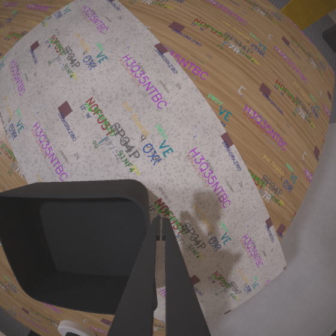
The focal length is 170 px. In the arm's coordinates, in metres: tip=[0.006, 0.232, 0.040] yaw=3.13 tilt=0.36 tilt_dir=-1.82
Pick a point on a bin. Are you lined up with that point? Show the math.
Bin: pixel (75, 240)
Where the gripper would land: (154, 187)
Gap right in the picture ≈ -0.112 m
Gap up in the picture ≈ -0.080 m
Picture right, in the arm's axes = (cos(yaw), sin(yaw)) = (cos(3.13), sin(3.13)) = (-1.000, 0.012)
Picture up, in the arm's axes = (-sin(yaw), cos(yaw)) = (-0.012, -1.000)
Move = gap right * picture right + gap up * picture up = -0.112 * (-1.000, 0.012) + (-0.080) * (-0.012, -1.000) = (0.113, 0.079) m
Goal = tip + move = (0.006, 0.232) + (0.113, 0.079) = (0.119, 0.311) m
Length of the move = sqrt(0.113^2 + 0.079^2) = 0.138 m
Lined up (within 0.02 m)? 0.138 >= 0.02, so no
